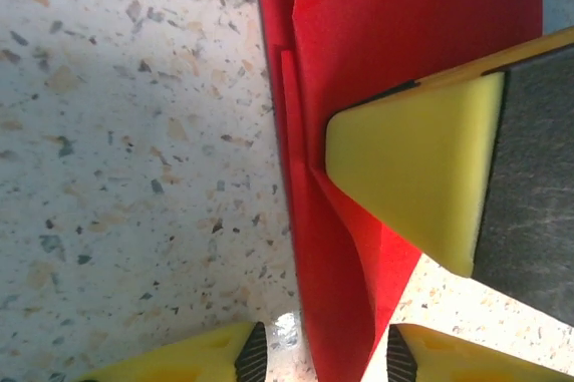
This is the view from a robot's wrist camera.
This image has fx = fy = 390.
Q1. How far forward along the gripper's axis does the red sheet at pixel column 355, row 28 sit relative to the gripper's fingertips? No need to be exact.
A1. About 3 cm, forward only.

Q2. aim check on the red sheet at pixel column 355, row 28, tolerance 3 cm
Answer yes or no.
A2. no

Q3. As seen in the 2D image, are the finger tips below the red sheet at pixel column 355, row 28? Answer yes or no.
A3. Yes.

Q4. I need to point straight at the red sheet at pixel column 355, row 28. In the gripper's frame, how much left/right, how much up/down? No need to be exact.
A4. Go 1 cm right and 7 cm up.

